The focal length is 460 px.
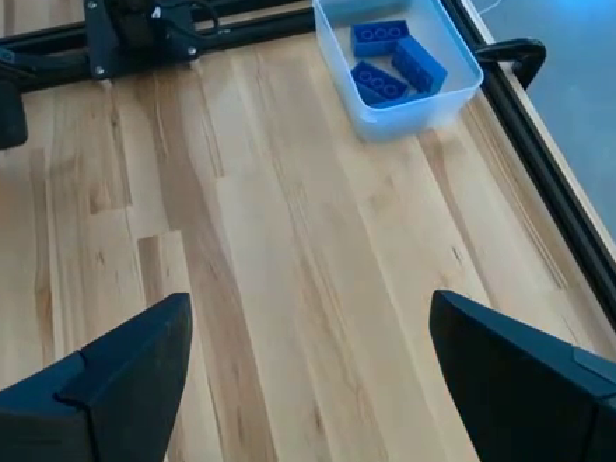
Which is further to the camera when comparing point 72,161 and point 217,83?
point 217,83

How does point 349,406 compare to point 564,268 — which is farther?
point 564,268

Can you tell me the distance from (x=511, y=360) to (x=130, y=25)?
525 millimetres

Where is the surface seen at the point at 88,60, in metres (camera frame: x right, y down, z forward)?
(-0.257, -0.200, 0.512)

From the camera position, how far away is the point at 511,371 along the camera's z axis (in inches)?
3.08

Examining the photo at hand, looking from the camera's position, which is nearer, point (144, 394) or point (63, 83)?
point (144, 394)

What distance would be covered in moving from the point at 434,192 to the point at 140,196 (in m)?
0.307

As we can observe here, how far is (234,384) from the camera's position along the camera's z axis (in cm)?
39.5

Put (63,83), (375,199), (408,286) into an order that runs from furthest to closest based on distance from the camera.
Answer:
(63,83) > (375,199) > (408,286)

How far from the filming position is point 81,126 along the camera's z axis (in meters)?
0.498

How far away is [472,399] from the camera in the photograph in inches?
3.57

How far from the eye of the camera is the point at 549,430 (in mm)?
70

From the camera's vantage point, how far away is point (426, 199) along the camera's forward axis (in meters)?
0.480

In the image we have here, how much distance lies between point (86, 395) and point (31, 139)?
20.86 inches

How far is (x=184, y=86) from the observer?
527 millimetres

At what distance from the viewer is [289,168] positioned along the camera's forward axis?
48.8 centimetres

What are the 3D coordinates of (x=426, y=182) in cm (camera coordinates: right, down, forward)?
(12.3, -5.1, 48.8)

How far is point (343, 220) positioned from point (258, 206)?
0.088 m

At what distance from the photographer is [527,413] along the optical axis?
75 millimetres

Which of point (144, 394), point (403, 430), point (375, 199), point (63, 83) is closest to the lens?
point (144, 394)

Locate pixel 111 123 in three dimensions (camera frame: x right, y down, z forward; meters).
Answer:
(-0.225, -0.123, 0.502)

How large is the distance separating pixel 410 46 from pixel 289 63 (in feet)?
0.464

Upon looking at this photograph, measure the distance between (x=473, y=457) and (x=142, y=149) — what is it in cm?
43.6
